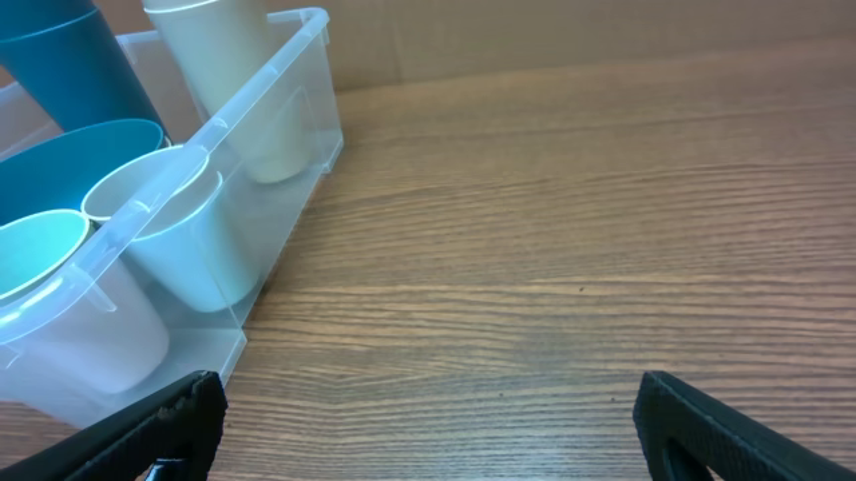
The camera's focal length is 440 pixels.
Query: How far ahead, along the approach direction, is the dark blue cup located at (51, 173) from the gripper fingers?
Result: 29.4cm.
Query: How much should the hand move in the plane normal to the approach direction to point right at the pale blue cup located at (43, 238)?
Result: Left by 22.4cm and down by 3.3cm.
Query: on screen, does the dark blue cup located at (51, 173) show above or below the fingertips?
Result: Above.
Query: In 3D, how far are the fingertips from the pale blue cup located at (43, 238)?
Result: 27.5cm.
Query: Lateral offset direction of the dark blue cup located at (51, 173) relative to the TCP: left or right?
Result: Left.
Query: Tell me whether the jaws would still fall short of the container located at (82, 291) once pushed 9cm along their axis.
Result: No.
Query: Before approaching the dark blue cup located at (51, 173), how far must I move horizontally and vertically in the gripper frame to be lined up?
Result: Left by 33.0cm and down by 3.3cm.
